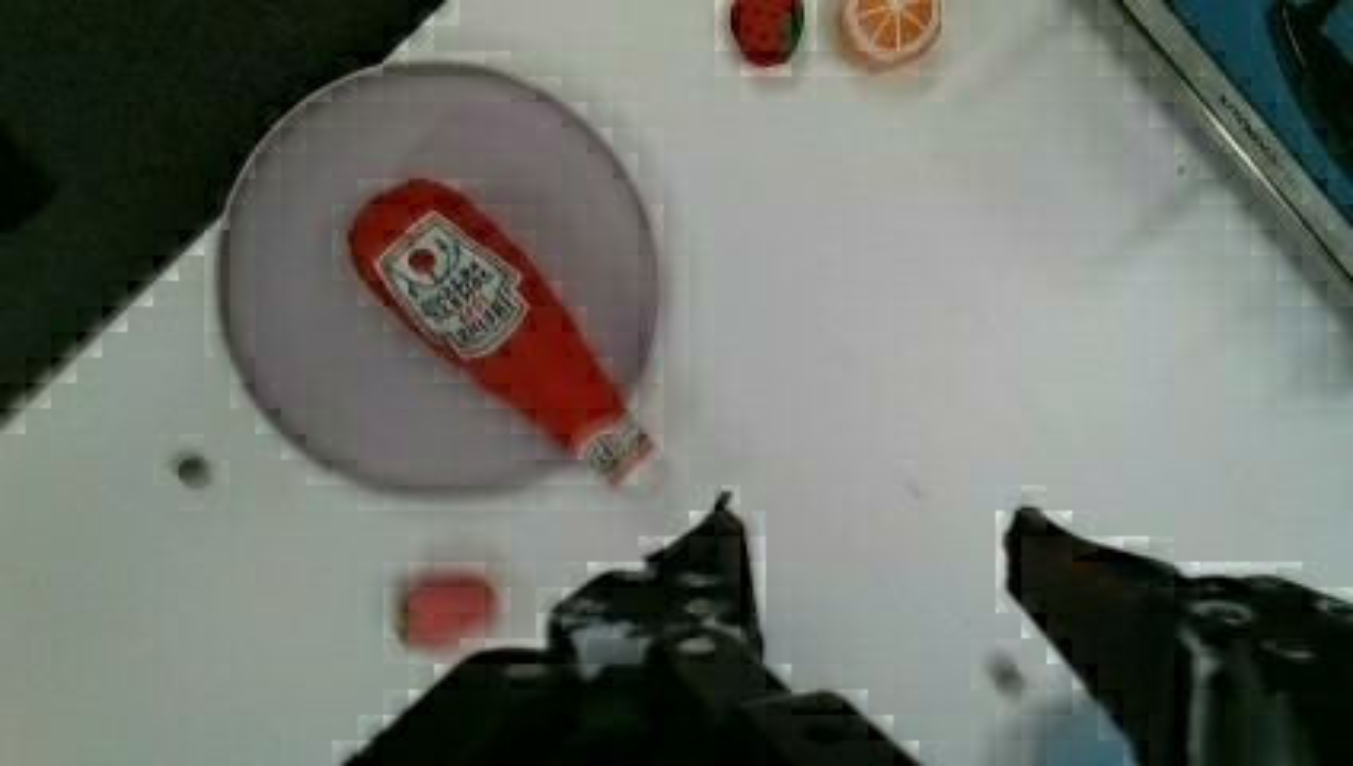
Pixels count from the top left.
<question>Using the camera axes x right, y down, z forward, what are the x, y, z coordinates of the white label in cm?</question>
<answer>(-10.8, -2.4, 52.0)</answer>
